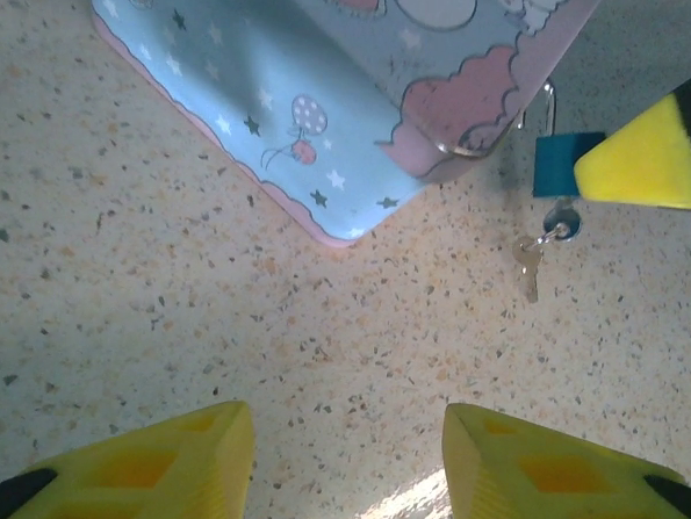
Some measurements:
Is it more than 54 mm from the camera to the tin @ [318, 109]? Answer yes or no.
yes
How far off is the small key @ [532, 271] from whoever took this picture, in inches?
8.2 in
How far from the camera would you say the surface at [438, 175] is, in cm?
10.7 cm
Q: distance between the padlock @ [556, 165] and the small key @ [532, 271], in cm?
5.5 cm
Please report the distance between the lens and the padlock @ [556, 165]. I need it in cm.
17.2 cm
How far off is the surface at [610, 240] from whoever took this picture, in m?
0.239 m
